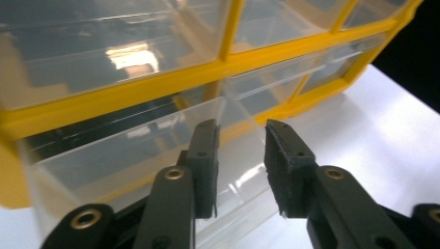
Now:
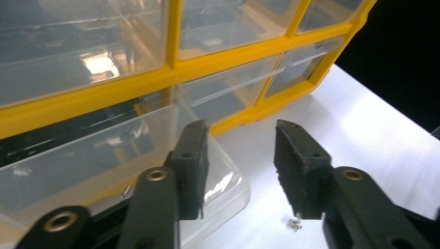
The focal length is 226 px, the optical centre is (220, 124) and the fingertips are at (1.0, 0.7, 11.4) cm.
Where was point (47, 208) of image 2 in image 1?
[98, 189]
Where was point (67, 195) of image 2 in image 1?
[115, 179]
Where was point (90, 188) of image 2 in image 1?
[133, 174]
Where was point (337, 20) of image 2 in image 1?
[381, 16]
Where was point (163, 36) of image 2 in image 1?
[219, 29]
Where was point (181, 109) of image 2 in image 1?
[228, 102]
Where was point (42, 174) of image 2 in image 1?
[92, 160]
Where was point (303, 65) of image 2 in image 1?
[339, 64]
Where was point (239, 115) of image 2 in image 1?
[273, 111]
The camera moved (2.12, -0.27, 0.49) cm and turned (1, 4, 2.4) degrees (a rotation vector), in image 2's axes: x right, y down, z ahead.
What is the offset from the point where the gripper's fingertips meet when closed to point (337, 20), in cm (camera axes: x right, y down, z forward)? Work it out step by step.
Same point in image 1: (381, 16)
Lens distortion: small
Corrected for the turn = (381, 16) rotated by (-1, -4, -2.4) degrees = (353, 19)
Shift in x = 353 − 337 = 16 px
Pixels from centre = 353 − 220 = 133 px
Depth = (focal length × move right − pixels from centre × move ahead) / shift = (226 × 2.12 − 133 × 0.49) / 16 = (479.12 − 65.17) / 16 = 413.95 / 16 = 25.9 cm
Right of the camera ≈ 13.6 cm
Down from the camera ≈ -12.1 cm
Offset = (right, down, depth) − fingertips = (13.6, -12.1, 25.9) − (1.0, 0.7, 11.4) = (12.6, -12.8, 14.5) cm
Between the fingers? no
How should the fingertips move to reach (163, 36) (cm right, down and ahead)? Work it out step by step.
Same point in image 1: (219, 29)
Lens distortion: small
Corrected for the turn = (219, 29) rotated by (-1, -4, -2.4) degrees = (199, 34)
Shift in x = 199 − 163 = 36 px
Pixels from centre = 199 − 220 = -21 px
Depth = (focal length × move right − pixels from centre × move ahead) / shift = (226 × 2.12 − (-21) × 0.49) / 36 = (479.12 − (-10.29)) / 36 = 489.41 / 36 = 13.6 cm
Right of the camera = (x − centre x) × depth / focal length = (163 − 220) × 13.6 / 226 = -3.4 cm
Down from the camera = (y − centre y) × depth / focal length = (36 − 124) × 13.6 / 226 = -5.3 cm
Offset = (right, down, depth) − fingertips = (-3.4, -5.3, 13.6) − (1.0, 0.7, 11.4) = (-4.4, -6.0, 2.2) cm
Between the fingers? no
